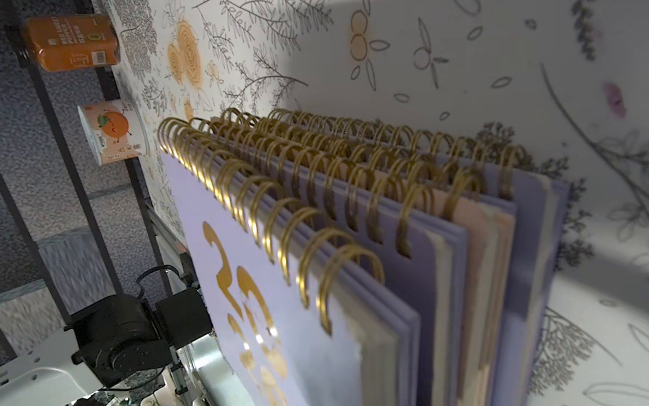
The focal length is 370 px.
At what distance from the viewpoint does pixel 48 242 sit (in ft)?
2.049

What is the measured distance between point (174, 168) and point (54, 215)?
1.940ft

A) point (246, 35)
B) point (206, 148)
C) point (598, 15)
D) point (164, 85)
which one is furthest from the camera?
point (164, 85)

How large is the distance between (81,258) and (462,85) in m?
0.739

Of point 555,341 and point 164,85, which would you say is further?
point 164,85

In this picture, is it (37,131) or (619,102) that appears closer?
(619,102)

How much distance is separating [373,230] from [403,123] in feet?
0.212

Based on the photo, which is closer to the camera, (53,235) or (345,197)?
(345,197)

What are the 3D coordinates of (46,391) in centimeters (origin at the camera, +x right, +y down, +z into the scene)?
(-27.5, 17.4, 35.5)

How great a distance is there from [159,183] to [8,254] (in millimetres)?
291

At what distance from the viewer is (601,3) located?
84 mm

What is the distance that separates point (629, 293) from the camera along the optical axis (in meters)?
0.093

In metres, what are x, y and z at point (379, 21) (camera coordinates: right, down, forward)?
(0.020, -0.060, 0.135)

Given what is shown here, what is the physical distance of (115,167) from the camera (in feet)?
2.156

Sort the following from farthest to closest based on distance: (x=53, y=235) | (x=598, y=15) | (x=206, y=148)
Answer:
(x=53, y=235) → (x=206, y=148) → (x=598, y=15)

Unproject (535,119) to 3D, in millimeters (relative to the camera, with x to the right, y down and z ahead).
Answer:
(58, -21, 101)

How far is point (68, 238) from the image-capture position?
0.643 metres

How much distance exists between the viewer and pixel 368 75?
0.482 ft

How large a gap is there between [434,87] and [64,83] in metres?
0.649

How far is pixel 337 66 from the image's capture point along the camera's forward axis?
0.525ft

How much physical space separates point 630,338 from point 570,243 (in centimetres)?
2.8

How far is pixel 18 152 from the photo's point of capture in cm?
56.9

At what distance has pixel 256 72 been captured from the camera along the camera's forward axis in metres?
0.217
